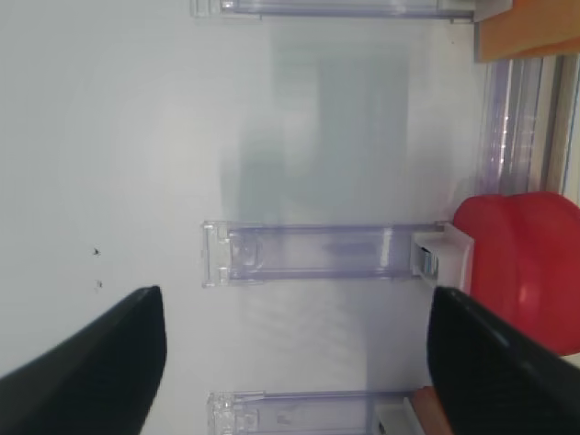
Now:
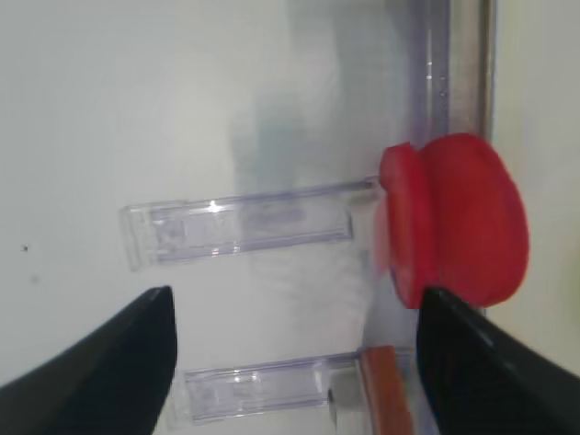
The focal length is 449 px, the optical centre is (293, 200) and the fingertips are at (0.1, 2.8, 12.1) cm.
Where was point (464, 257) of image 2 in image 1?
[558, 306]
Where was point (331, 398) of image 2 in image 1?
[382, 432]
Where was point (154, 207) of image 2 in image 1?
[233, 226]
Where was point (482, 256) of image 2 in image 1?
[575, 307]
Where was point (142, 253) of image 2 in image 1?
[213, 269]
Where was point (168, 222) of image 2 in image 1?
[244, 241]
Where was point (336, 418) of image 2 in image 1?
out of view
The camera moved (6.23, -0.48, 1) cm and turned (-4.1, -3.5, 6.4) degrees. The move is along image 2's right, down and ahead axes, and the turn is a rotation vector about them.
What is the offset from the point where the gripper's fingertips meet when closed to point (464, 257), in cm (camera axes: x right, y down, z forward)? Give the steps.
Match in image 1: (558, 306)
Lens distortion: small
Without the rotation = (558, 306) rotated by (4.1, 3.5, -6.4) degrees = (602, 244)
Parallax in x = 602 − 464 = 138 px
Pixels from centre = 602 − 293 = 309 px
Depth = (focal length × move right − pixels from centre × move ahead) ÷ parallax = (449 × 6.23 − 309 × 1) ÷ 138 = (2797.27 − 309) ÷ 138 = 2488.27 ÷ 138 = 18.0 cm
Right of the camera = (x − centre x) × depth ÷ focal length = (464 − 293) × 18.0 ÷ 449 = 6.9 cm
Down from the camera = (y − centre y) × depth ÷ focal length = (257 − 200) × 18.0 ÷ 449 = 2.3 cm
From the fingertips = (right, down, depth) − fingertips = (6.9, 2.3, 18.0) − (0.1, 2.8, 12.1) = (6.8, -0.5, 5.9) cm
Would closing now pinch that exact spot? no
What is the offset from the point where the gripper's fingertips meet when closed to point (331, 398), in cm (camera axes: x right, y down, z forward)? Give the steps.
Match in image 1: (382, 432)
Lens distortion: small
Without the rotation = (382, 432) rotated by (4.1, 3.5, -6.4) degrees = (431, 383)
Parallax in x = 431 − 331 = 100 px
Pixels from centre = 431 − 293 = 138 px
Depth = (focal length × move right − pixels from centre × move ahead) ÷ parallax = (449 × 6.23 − 138 × 1) ÷ 100 = (2797.27 − 138) ÷ 100 = 2659.27 ÷ 100 = 26.6 cm
Right of the camera = (x − centre x) × depth ÷ focal length = (331 − 293) × 26.6 ÷ 449 = 2.3 cm
Down from the camera = (y − centre y) × depth ÷ focal length = (398 − 200) × 26.6 ÷ 449 = 11.7 cm
From the fingertips = (right, down, depth) − fingertips = (2.3, 11.7, 26.6) − (0.1, 2.8, 12.1) = (2.2, 8.9, 14.5) cm
Would closing now pinch that exact spot? no
